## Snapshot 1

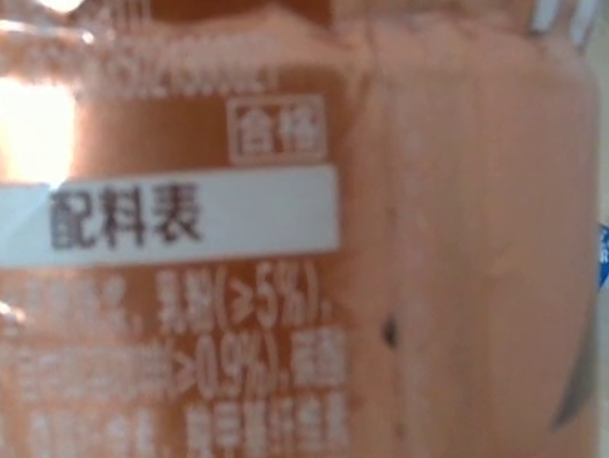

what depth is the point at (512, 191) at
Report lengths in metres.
About 0.053 m.
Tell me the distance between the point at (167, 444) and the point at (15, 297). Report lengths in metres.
About 0.013 m.
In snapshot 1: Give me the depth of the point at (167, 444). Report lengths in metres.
About 0.044 m.
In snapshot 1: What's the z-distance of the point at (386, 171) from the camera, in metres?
About 0.048 m.
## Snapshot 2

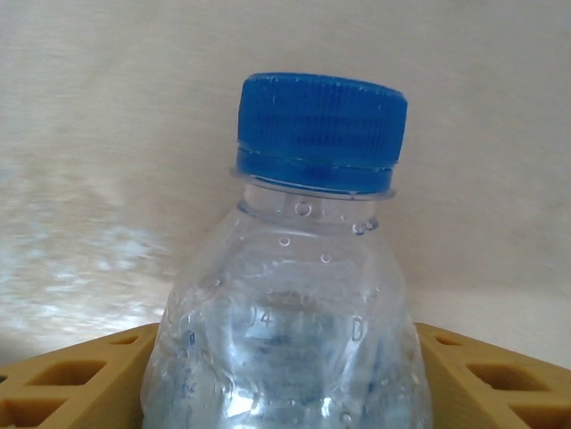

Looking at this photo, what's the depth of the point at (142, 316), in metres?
About 0.112 m.
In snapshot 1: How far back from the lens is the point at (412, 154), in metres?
About 0.049 m.
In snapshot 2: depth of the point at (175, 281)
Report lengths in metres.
About 0.108 m.
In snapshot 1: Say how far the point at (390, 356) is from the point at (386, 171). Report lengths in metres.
About 0.012 m.
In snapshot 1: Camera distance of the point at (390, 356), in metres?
About 0.048 m.
